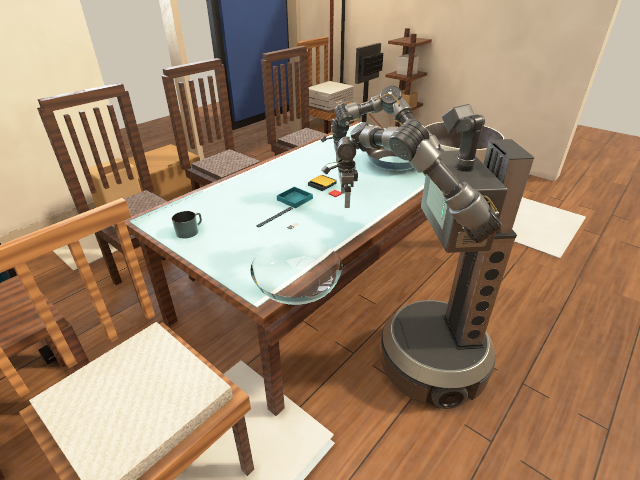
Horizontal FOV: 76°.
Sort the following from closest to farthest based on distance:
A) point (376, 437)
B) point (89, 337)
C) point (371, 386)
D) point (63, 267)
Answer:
1. point (376, 437)
2. point (371, 386)
3. point (89, 337)
4. point (63, 267)

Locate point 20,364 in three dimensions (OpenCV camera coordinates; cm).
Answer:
(-162.4, 67.5, 223.4)

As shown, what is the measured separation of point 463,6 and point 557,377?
3.387 meters

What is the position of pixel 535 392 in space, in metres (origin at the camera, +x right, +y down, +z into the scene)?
(1.086, 0.768, 2.076)

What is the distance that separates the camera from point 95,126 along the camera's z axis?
10.784 feet

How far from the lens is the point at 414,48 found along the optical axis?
403.5 cm

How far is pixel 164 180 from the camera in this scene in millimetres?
3201

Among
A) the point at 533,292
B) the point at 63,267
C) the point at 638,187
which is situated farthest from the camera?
the point at 638,187

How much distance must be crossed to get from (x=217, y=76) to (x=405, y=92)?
2.108 m

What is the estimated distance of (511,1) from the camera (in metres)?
3.607

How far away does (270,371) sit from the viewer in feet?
5.819

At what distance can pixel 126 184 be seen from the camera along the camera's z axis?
9.662 ft

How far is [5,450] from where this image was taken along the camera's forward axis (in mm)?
1844

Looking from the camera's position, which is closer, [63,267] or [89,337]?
[89,337]

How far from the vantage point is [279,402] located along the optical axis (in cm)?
193.2

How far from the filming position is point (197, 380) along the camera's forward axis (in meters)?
1.458

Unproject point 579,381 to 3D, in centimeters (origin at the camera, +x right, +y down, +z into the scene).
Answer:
(134.0, 73.1, 212.8)

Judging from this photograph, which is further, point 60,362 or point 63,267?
point 63,267

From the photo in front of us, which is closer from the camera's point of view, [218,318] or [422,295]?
[218,318]

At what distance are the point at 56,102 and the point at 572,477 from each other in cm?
300.3

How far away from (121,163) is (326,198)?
1.575 metres

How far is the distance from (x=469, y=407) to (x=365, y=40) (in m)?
4.097

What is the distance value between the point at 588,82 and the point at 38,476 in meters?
4.539
